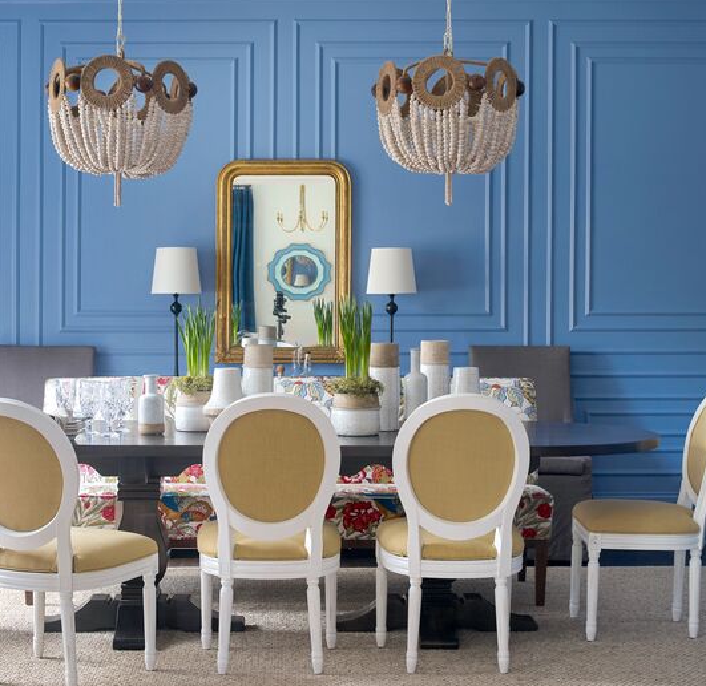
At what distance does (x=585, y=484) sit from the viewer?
5733 millimetres

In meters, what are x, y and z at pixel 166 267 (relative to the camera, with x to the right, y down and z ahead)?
(-0.90, -0.36, 6.12)

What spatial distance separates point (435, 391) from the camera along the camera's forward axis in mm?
4741

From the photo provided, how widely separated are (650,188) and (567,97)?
626mm

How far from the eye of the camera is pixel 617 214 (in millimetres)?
6510

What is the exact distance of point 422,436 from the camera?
158 inches

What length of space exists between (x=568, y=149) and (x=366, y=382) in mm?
2475

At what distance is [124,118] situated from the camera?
4.78 metres

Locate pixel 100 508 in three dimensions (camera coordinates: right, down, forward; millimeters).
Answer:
(-1060, 693, 5354)

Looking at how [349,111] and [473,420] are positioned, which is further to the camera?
[349,111]

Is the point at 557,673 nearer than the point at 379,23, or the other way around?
the point at 557,673

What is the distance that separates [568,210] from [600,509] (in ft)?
7.40

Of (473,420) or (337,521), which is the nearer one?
(473,420)

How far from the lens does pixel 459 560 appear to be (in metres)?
4.08

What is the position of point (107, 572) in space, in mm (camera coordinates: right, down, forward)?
(-743, 691, 3865)

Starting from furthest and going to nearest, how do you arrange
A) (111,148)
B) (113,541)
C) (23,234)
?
(23,234)
(111,148)
(113,541)

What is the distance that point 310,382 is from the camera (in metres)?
5.77

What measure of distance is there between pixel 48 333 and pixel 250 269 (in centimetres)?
107

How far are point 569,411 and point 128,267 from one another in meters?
2.30

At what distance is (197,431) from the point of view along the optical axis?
15.0ft

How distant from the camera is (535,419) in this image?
245 inches

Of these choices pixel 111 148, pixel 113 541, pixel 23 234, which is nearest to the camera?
pixel 113 541

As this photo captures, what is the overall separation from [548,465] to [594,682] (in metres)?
1.78
